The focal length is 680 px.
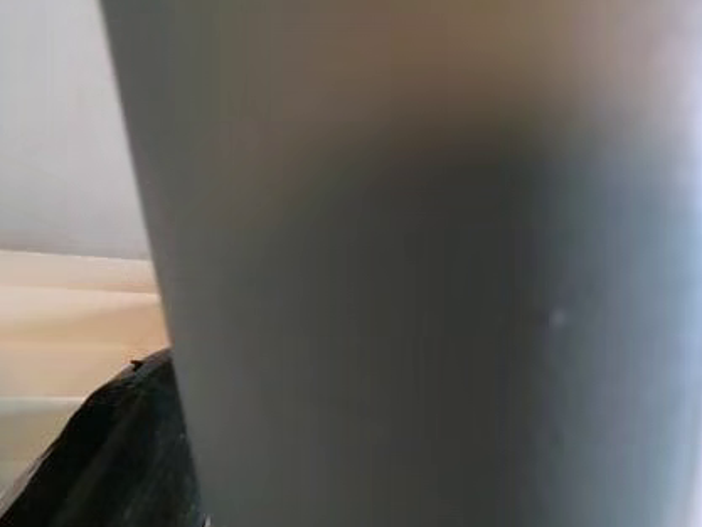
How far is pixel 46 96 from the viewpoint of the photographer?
52.9cm

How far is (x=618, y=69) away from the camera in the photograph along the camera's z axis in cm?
4.6

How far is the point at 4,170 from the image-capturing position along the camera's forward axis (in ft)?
1.766

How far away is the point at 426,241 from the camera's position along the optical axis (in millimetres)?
49

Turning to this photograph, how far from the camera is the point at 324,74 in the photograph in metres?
0.048

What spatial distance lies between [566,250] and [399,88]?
16 millimetres

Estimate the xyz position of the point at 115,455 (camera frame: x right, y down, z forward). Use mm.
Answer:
(-23, 19, 66)

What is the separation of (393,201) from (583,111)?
0.014 meters

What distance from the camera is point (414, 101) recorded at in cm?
4.7

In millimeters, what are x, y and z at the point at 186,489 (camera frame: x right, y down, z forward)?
(-18, 24, 73)

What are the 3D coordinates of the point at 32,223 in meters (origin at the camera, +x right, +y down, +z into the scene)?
(-0.247, -0.031, 0.551)

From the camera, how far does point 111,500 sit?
2.51 inches

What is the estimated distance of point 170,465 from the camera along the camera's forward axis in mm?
70

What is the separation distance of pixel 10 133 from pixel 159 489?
533 mm

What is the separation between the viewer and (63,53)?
52.2 centimetres
